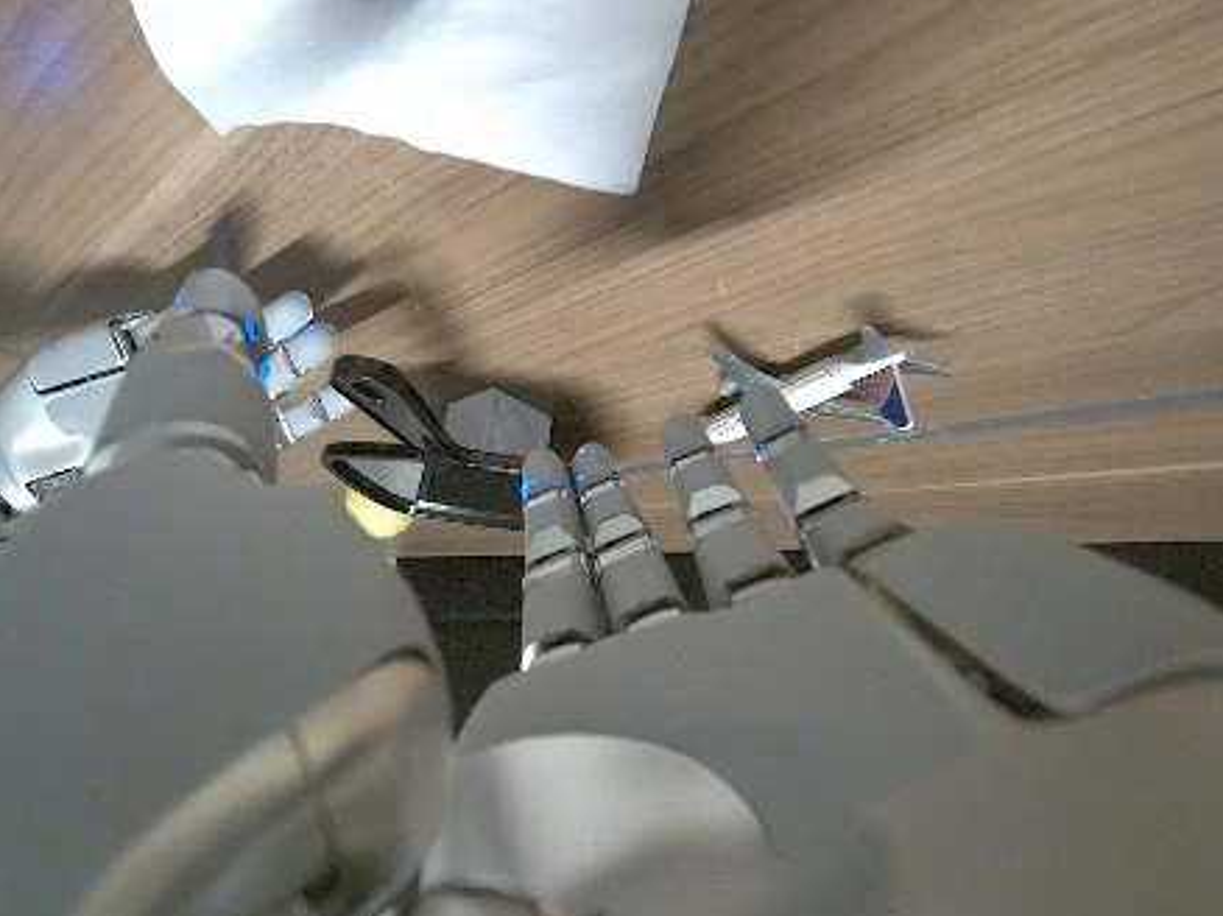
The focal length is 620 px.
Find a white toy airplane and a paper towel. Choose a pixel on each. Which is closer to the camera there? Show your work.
White toy airplane: pixel (864, 372), depth ≈ 27.5 cm
Paper towel: pixel (484, 54), depth ≈ 18.4 cm
Depths: 18.4 < 27.5
Answer: paper towel
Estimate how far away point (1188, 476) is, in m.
0.37
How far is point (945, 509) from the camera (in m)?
0.48
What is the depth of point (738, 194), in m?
0.22
